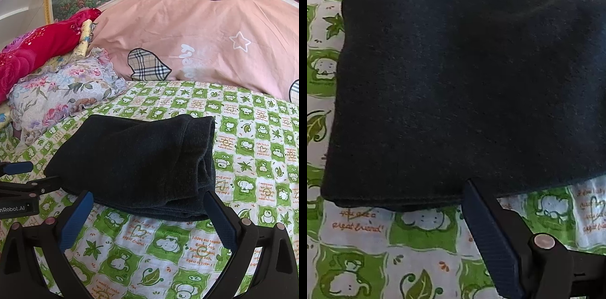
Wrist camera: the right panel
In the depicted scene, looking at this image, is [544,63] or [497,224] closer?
[497,224]

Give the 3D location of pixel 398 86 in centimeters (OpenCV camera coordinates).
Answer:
(-2.8, -3.1, 14.1)

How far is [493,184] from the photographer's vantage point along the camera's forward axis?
14.1 cm

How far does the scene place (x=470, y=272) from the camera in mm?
165

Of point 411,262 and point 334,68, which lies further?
point 334,68

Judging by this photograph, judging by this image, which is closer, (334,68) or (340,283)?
(340,283)

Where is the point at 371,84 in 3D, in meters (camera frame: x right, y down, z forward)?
(-0.041, -0.031, 0.138)

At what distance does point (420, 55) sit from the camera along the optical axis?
0.151m

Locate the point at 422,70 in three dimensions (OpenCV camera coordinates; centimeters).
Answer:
(-1.7, -4.0, 14.8)

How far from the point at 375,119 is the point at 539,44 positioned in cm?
10.5

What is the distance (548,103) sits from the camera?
0.515 feet

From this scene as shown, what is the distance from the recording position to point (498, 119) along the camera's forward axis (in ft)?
0.494

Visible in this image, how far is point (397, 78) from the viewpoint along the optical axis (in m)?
0.143

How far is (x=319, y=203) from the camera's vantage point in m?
0.165

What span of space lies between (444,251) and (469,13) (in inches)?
5.64

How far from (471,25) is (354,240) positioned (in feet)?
0.473

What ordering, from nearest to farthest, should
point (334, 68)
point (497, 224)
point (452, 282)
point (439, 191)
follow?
point (497, 224) → point (439, 191) → point (452, 282) → point (334, 68)

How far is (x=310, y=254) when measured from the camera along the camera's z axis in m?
0.150

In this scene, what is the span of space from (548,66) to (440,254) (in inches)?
4.78

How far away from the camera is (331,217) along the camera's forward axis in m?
0.163

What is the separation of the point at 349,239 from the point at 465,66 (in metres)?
0.117

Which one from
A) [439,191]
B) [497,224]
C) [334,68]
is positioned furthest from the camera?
[334,68]
